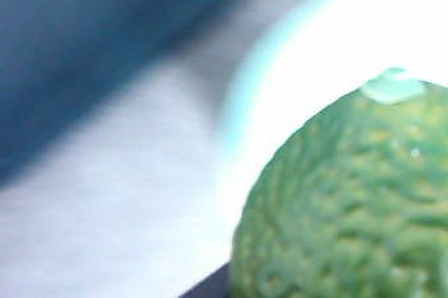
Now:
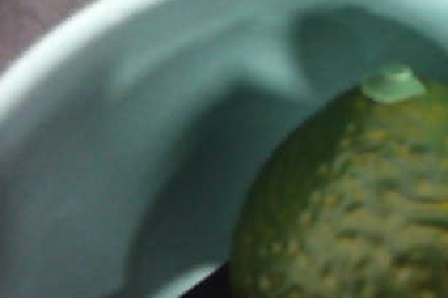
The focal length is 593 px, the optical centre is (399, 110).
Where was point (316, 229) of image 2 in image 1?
moved
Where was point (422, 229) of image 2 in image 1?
moved
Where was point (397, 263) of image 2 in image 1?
moved
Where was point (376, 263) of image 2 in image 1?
moved
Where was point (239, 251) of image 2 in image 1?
on the gripper
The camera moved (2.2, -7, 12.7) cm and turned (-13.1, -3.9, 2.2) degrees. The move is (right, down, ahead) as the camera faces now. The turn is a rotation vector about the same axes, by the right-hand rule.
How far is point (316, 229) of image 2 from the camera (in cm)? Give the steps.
Same point in image 1: it moved, so can't triangulate
Depth by eye ≈ 7.6 cm
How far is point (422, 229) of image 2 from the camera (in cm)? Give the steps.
Same point in image 1: it moved, so can't triangulate
Depth by eye ≈ 7.4 cm
